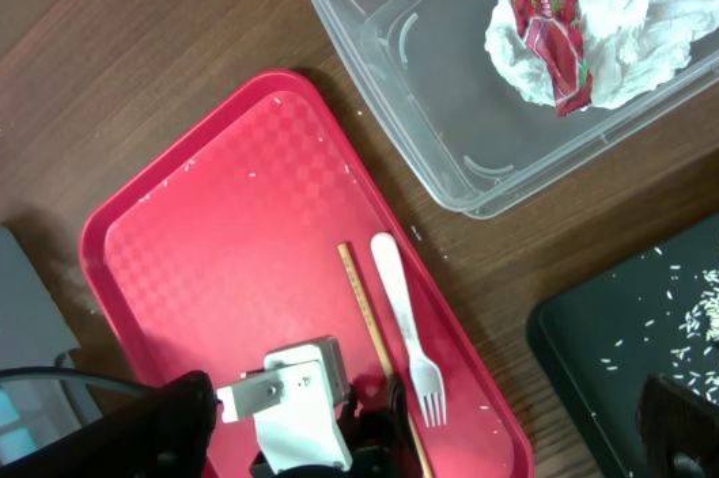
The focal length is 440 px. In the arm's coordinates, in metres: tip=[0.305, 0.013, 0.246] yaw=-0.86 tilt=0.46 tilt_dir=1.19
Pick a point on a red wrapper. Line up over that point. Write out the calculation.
Red wrapper: at (555, 22)
Spot straight below the gripper: (500, 269)
Gap right in the picture: about 0.038 m
Gap up in the picture: about 0.171 m
Picture right, in the arm's axes = (cos(yaw), sin(yaw)) = (cos(-0.86), sin(-0.86)) = (0.652, -0.758)
Picture up, in the arm's axes = (-sin(yaw), cos(yaw)) = (0.758, 0.652)
Move = gap right * picture right + gap up * picture up = 0.038 * (0.652, -0.758) + 0.171 * (0.758, 0.652) = (0.154, 0.083) m
New position = tip + move = (0.305, 0.013) + (0.154, 0.083) = (0.459, 0.096) m
Length of the move = sqrt(0.154^2 + 0.083^2) = 0.175 m
Lined up already (within 0.02 m)? 0.175 >= 0.02, so no
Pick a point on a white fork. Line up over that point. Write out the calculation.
White fork: at (424, 371)
Spot straight below the gripper: (500, 269)
Gap right in the picture: about -0.060 m
Gap up in the picture: about -0.083 m
Picture right, in the arm's axes = (cos(yaw), sin(yaw)) = (cos(-0.86), sin(-0.86)) = (0.652, -0.758)
Picture up, in the arm's axes = (-sin(yaw), cos(yaw)) = (0.758, 0.652)
Move = gap right * picture right + gap up * picture up = -0.060 * (0.652, -0.758) + (-0.083) * (0.758, 0.652) = (-0.102, -0.009) m
New position = tip + move = (0.305, 0.013) + (-0.102, -0.009) = (0.203, 0.004) m
Length of the move = sqrt((-0.102)^2 + (-0.009)^2) = 0.102 m
Lined up already (within 0.02 m)? 0.102 >= 0.02, so no
